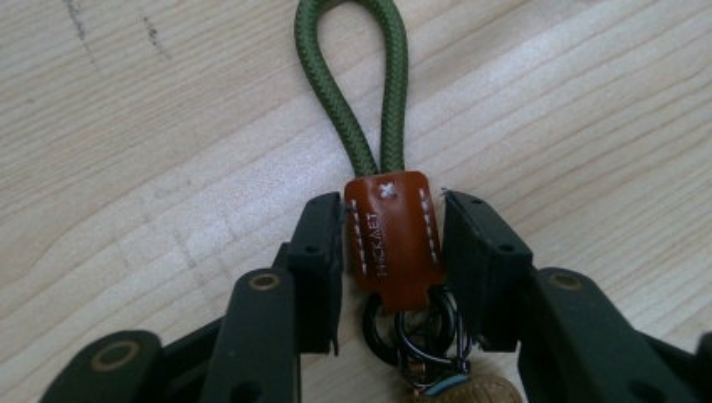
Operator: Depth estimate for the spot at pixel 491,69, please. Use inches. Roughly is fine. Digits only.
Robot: 5
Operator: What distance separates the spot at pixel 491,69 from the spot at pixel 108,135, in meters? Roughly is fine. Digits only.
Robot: 0.12
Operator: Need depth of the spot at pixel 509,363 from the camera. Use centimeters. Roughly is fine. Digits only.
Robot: 11
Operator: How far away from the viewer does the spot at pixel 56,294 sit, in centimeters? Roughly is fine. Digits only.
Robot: 11
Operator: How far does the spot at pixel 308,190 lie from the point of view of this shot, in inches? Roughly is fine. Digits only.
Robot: 4
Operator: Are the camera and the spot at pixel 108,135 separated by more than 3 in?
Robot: Yes
